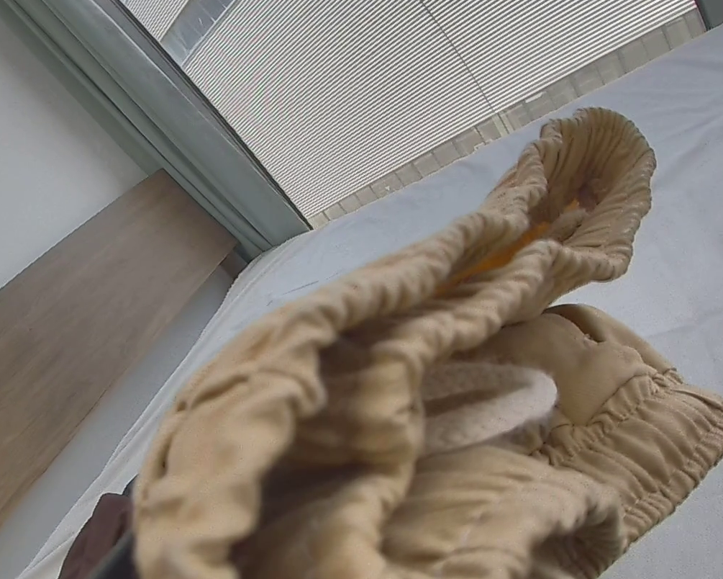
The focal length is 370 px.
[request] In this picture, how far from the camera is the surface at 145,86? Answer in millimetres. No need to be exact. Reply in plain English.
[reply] The depth is 901 mm.
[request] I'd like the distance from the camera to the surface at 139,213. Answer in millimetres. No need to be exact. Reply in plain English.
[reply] The depth is 1014 mm.
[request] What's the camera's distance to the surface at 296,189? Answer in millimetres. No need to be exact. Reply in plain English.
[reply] Roughly 1202 mm.
